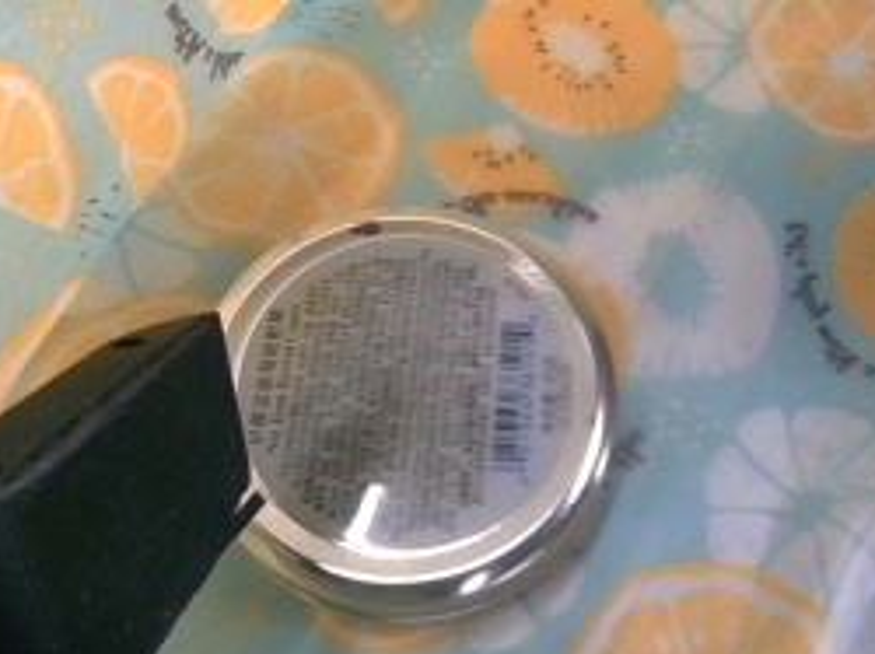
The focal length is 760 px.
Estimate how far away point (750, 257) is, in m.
0.161
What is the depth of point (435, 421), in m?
0.121
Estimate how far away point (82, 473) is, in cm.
6.5
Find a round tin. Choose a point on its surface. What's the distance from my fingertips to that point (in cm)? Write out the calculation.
Where the fingertips would meet: pixel (575, 386), depth ≈ 10.8 cm
Round tin: pixel (421, 410), depth ≈ 12.1 cm
Forward = object depth - fingertip depth = 12.1 - 10.8 = 1.3 cm
Right of the fingertips ≈ -2.4 cm
Down from the fingertips ≈ 0.3 cm
Straight-line distance = √(forward² + right² + down²) = √(1.3² + (-2.4)² + 0.3²) = 2.7 cm
